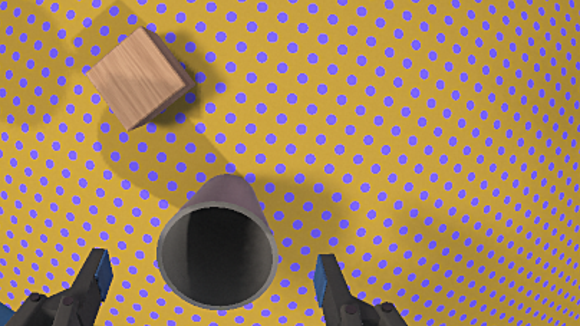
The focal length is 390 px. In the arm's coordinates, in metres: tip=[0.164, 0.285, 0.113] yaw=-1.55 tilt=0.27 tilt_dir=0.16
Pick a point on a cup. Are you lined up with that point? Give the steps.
Cup: pixel (218, 247)
Going straight down, the gripper lands at: (227, 192)
Gap right in the image ~ -0.004 m
Gap up in the image ~ -0.032 m
Image right, in the arm's axes = (cos(yaw), sin(yaw)) = (cos(-1.55), sin(-1.55)) = (0.021, -1.000)
Image up, in the arm's axes = (-sin(yaw), cos(yaw)) = (1.000, 0.021)
Move = gap right * image right + gap up * image up = -0.004 * (0.021, -1.000) + (-0.032) * (1.000, 0.021) = (-0.032, 0.003) m
New position = tip + move = (0.164, 0.285) + (-0.032, 0.003) = (0.132, 0.288) m
Length of the move = sqrt((-0.032)**2 + 0.003**2) = 0.032 m
Lined up (within 0.02 m)? 0.032 >= 0.02, so no
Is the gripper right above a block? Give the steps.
Block: pixel (139, 78)
Going straight down, the gripper lands at: (227, 192)
Gap right in the image ~ -0.054 m
Gap up in the image ~ 0.085 m
Image right, in the arm's axes = (cos(yaw), sin(yaw)) = (cos(-1.55), sin(-1.55)) = (0.021, -1.000)
Image up, in the arm's axes = (-sin(yaw), cos(yaw)) = (1.000, 0.021)
Move = gap right * image right + gap up * image up = -0.054 * (0.021, -1.000) + 0.085 * (1.000, 0.021) = (0.084, 0.056) m
New position = tip + move = (0.164, 0.285) + (0.084, 0.056) = (0.248, 0.341) m
Length of the move = sqrt(0.084**2 + 0.056**2) = 0.101 m
Lined up (within 0.02 m)? 0.101 >= 0.02, so no
